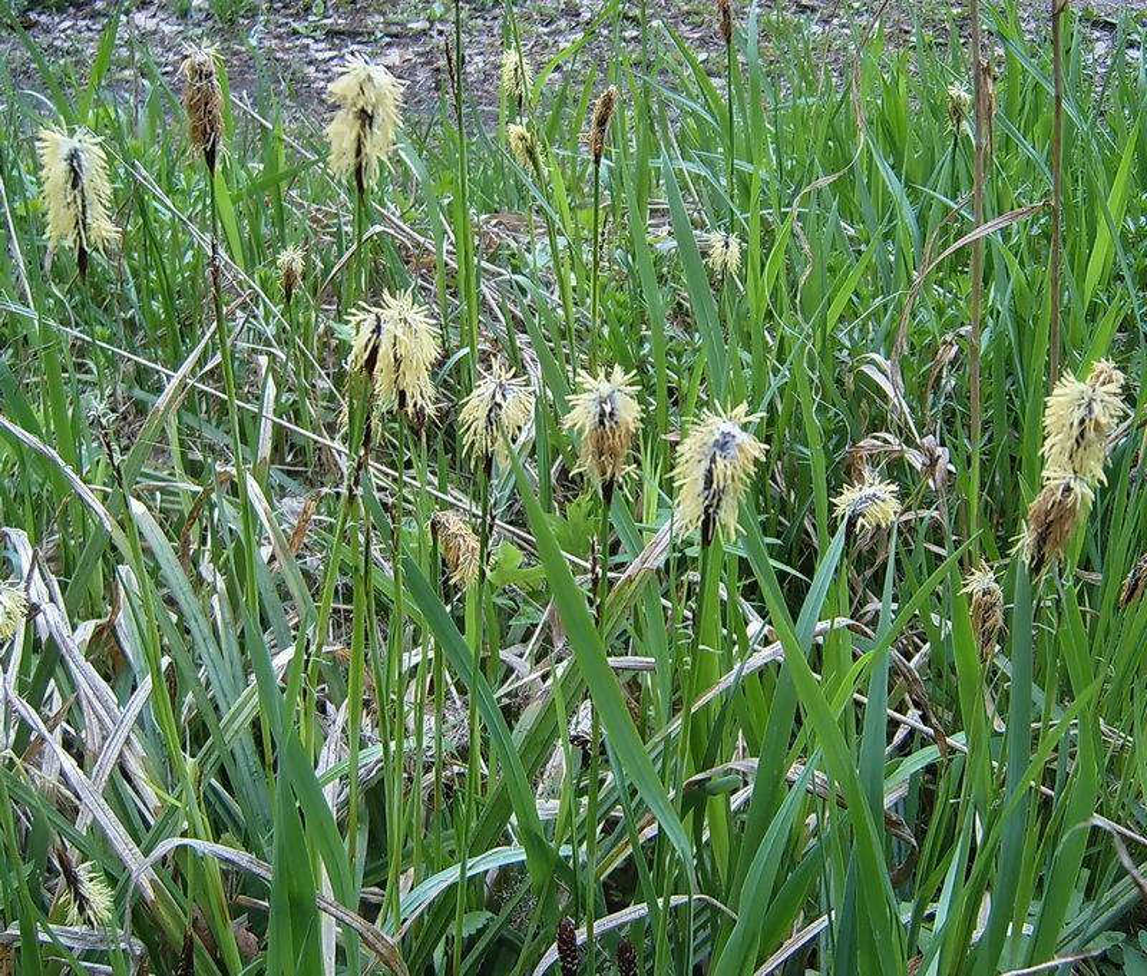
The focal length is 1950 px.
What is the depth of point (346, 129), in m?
0.36
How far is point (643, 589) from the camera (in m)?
0.47
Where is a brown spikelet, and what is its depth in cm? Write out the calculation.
Location: (202, 102)
Endpoints: (198, 48), (211, 172)
Span in pixels = sqrt((211 - 198)^2 + (172 - 48)^2) = 125 px
True span: about 2.4 cm
Distance = focal length * true span / span in pixels = 1950 * 2.4 / 125 = 37.4 cm
